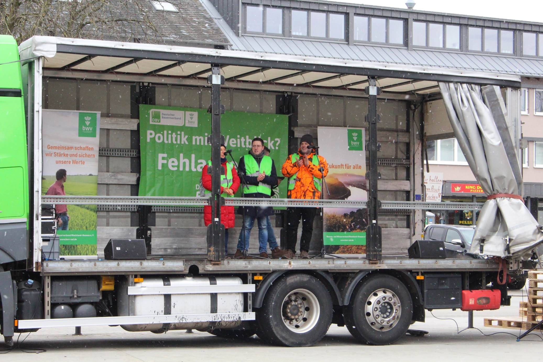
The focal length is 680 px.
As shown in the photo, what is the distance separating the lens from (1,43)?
7.41m

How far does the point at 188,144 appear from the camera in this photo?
1063cm

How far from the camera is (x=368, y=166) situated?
11.8 meters

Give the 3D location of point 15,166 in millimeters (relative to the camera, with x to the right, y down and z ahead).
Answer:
(-2730, -150, 7242)

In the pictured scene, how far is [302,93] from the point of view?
1130 centimetres

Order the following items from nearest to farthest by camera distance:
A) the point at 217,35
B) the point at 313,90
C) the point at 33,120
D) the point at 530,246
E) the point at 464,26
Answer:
the point at 33,120 < the point at 530,246 < the point at 313,90 < the point at 217,35 < the point at 464,26

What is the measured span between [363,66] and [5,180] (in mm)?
4748

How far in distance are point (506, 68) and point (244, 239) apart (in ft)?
85.2

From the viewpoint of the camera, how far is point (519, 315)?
11.4 m

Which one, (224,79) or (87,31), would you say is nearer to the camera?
(224,79)

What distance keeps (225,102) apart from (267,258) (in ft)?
10.6

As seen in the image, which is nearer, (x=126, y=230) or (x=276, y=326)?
(x=276, y=326)

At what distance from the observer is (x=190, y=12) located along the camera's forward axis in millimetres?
23984

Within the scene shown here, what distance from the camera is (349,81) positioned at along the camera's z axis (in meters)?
10.6

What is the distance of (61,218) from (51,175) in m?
0.64

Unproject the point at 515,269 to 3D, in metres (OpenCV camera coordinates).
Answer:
(3.46, 1.26, 9.62)

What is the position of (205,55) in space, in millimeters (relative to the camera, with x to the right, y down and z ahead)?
(-807, -1541, 8320)

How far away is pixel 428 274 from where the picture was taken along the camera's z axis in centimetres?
936

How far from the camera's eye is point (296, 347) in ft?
28.0

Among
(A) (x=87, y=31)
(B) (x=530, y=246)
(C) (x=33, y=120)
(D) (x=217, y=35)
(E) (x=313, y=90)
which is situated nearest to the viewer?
(C) (x=33, y=120)

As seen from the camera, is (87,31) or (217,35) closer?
(87,31)

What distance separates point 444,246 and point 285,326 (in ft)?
8.70

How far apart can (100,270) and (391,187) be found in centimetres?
580
